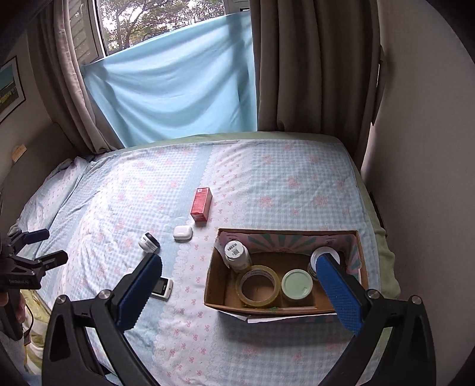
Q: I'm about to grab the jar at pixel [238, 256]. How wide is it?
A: Around 4.7 cm.
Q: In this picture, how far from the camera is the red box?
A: Around 53.9 cm.
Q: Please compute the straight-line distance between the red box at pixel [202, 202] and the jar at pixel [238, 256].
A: Around 24.8 cm.
